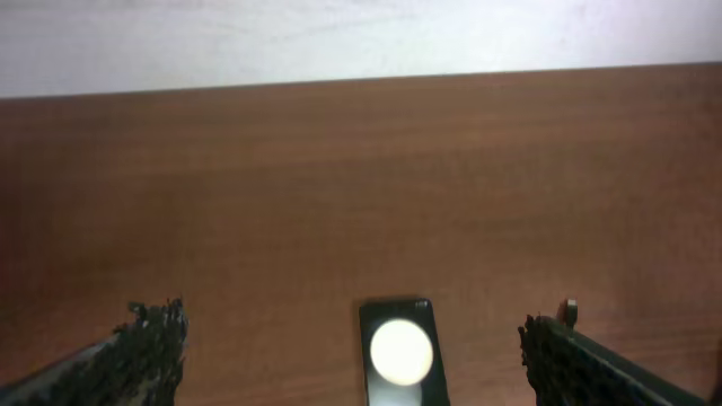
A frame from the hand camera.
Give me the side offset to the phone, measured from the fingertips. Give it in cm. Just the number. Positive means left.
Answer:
-3.5
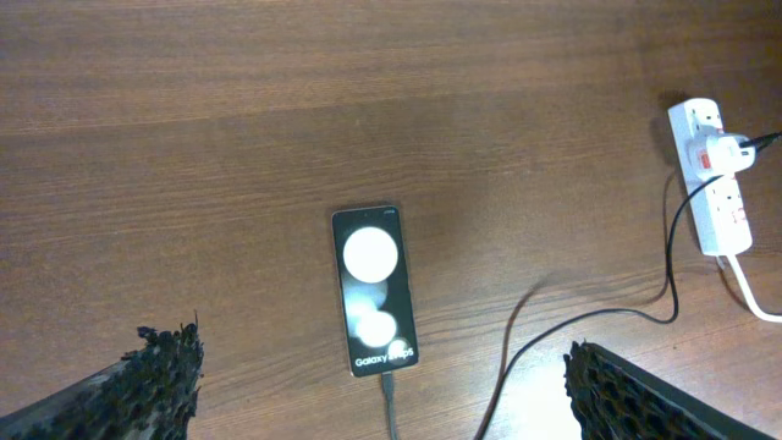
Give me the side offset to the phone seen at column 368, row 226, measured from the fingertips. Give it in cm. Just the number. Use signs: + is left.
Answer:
+2.4
